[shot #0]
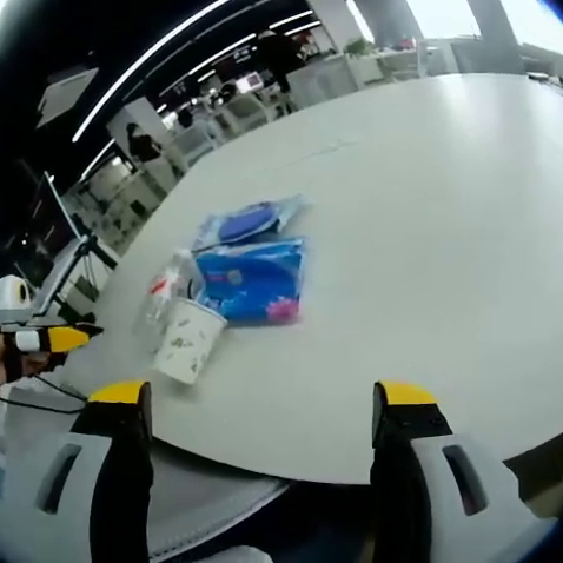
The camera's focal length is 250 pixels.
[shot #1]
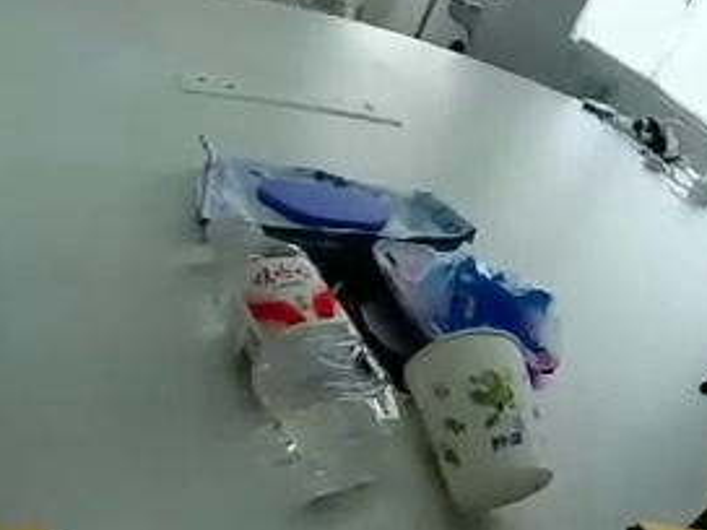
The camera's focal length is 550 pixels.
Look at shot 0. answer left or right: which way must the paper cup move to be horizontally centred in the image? right
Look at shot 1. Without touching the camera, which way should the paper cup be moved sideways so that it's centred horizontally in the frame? left
